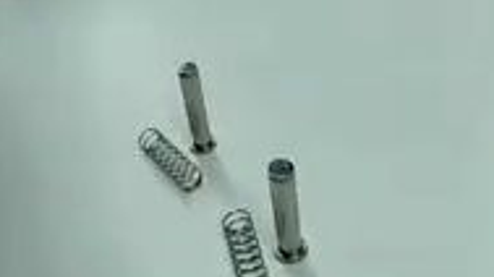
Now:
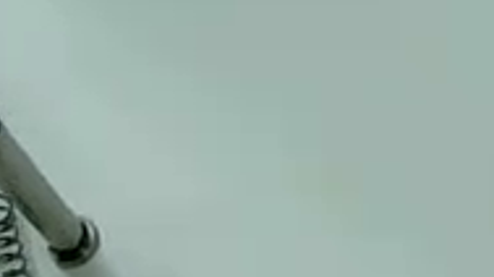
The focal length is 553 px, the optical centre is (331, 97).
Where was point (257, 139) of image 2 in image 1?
[413, 214]
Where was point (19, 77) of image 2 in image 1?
[248, 142]
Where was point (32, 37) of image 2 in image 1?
[256, 117]
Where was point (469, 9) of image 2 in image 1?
out of view
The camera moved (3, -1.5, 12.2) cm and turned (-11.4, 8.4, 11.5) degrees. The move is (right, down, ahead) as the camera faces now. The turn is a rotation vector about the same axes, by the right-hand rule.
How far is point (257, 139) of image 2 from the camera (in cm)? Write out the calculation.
In image 1: (413, 214)
Lens distortion: small
With the camera's turn undone = (413, 214) rotated by (11.4, -8.4, -11.5) degrees = (341, 92)
Parallax in x = 341 - 257 = 84 px
Pixels from centre = 341 - 331 = 10 px
Depth = (focal length * move right - pixels from centre * move ahead) / parallax = (553 * 3 - 10 * 12.2) / 84 = (1659 - 122) / 84 = 1537 / 84 = 18.3 cm
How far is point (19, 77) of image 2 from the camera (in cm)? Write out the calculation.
In image 1: (248, 142)
Lens distortion: too large to triangulate
Depth: about 20.2 cm
